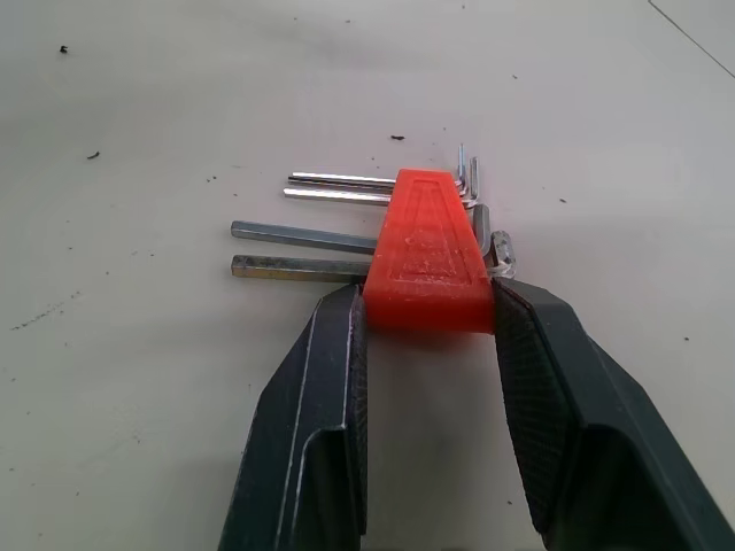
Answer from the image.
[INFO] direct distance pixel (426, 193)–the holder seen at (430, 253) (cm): 1.9
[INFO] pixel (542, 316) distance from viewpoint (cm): 7.2
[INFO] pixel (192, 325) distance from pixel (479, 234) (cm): 7.4
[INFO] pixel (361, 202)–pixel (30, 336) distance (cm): 8.4
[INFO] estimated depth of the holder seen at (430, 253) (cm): 9.9
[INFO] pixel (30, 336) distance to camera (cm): 9.7
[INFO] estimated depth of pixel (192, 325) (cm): 10.2
